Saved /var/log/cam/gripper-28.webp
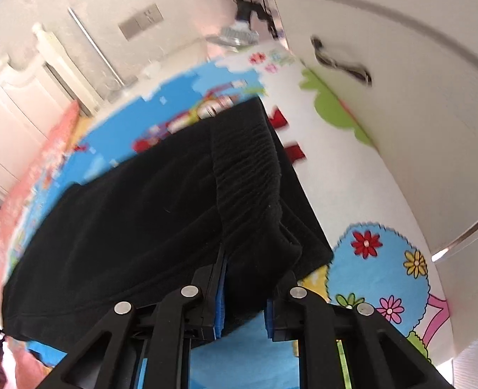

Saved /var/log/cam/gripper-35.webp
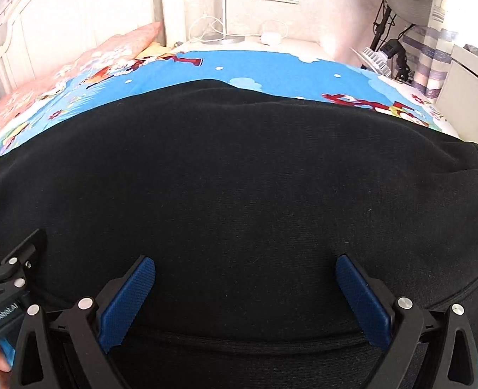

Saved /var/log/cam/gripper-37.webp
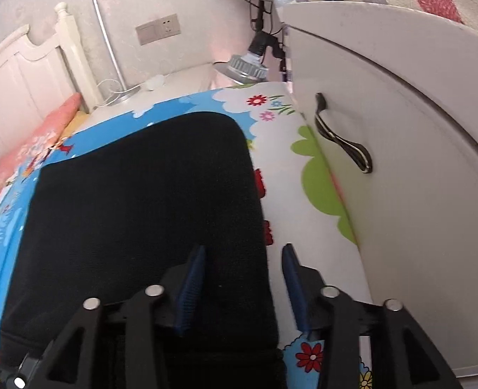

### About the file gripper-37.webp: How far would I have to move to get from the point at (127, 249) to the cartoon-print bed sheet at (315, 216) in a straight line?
Best guess: 6.2 inches.

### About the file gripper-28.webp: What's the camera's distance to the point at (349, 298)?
The point at (349, 298) sits about 5.2 inches away.

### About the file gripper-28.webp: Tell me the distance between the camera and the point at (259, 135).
I'd say 6.6 inches.

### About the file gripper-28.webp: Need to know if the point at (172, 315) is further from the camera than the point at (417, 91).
Nope

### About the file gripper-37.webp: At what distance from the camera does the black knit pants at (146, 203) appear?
Looks like 6.0 inches.

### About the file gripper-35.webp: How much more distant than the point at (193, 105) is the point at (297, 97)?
The point at (297, 97) sits 3.0 inches further back.

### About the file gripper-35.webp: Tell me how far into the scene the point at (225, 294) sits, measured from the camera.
It's about 3.9 inches away.

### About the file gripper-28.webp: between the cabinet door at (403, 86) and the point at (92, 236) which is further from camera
I think the point at (92, 236).

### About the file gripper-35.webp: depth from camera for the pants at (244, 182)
Somewhere near 5.3 inches.

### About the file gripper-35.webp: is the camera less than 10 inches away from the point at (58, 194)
Yep

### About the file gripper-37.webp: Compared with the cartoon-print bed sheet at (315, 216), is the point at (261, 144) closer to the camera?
Nope

